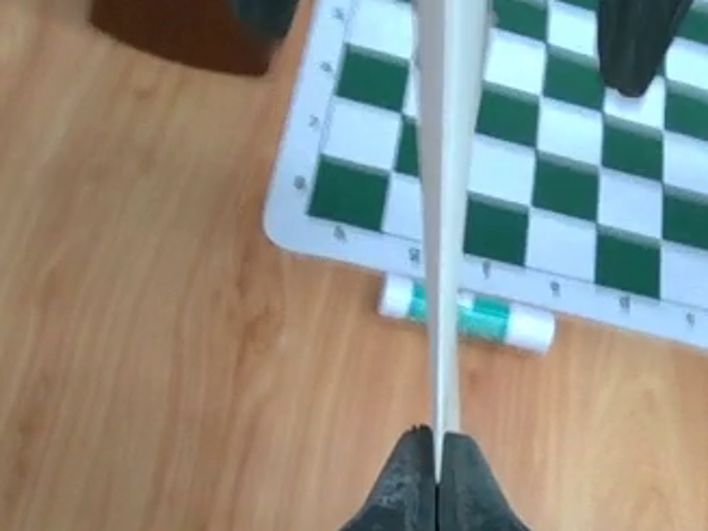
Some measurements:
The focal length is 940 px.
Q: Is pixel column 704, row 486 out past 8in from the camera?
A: Yes.
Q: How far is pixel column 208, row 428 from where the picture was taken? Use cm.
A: Approximately 40.3cm.
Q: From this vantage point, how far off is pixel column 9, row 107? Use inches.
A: Approximately 18.1in.
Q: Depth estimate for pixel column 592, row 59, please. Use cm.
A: Approximately 54.4cm.
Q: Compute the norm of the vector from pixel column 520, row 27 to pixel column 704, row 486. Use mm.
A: Approximately 278mm.
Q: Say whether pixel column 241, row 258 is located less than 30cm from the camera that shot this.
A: No.
